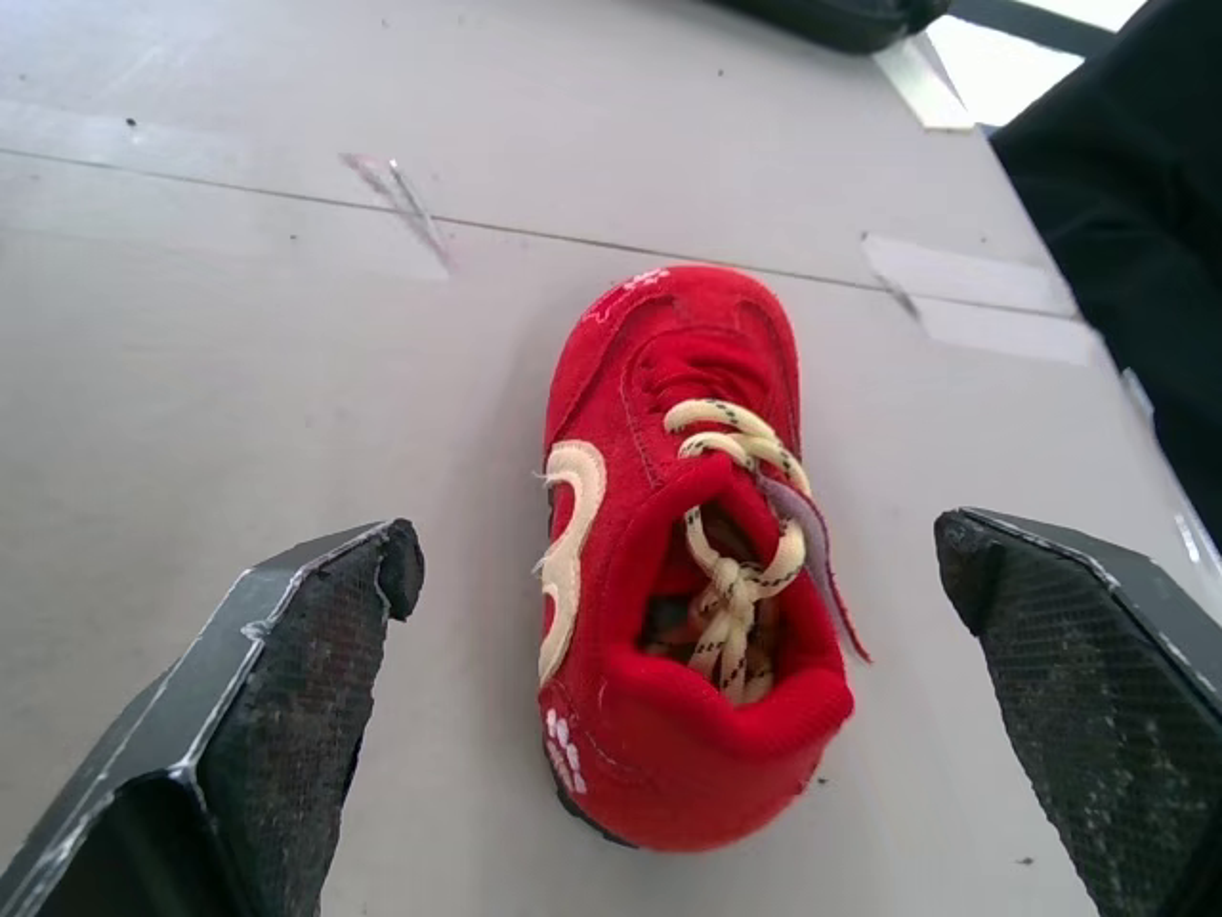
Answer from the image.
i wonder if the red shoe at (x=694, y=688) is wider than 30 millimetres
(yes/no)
yes
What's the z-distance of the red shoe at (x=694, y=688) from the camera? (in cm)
13 centimetres or so.
